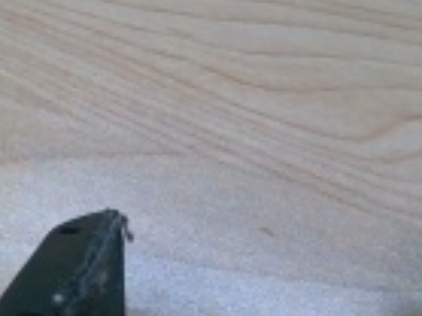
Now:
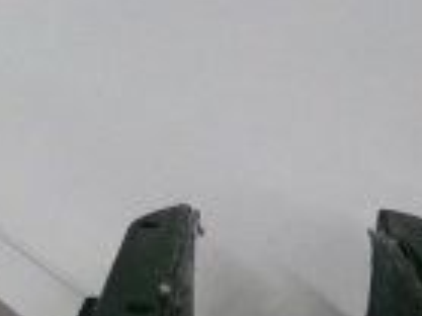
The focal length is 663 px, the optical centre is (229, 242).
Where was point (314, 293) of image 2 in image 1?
moved
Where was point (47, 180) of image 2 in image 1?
out of view
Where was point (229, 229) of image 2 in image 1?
moved
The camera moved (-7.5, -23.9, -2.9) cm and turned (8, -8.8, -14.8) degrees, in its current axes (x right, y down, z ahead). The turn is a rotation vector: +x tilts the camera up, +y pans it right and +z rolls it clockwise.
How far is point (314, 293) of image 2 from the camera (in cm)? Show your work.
Same point in image 1: it moved, so can't triangulate
Estimated depth ≈ 11.6 cm
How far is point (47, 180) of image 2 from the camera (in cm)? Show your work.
Same point in image 1: out of view, so can't triangulate
Estimated depth ≈ 13.2 cm
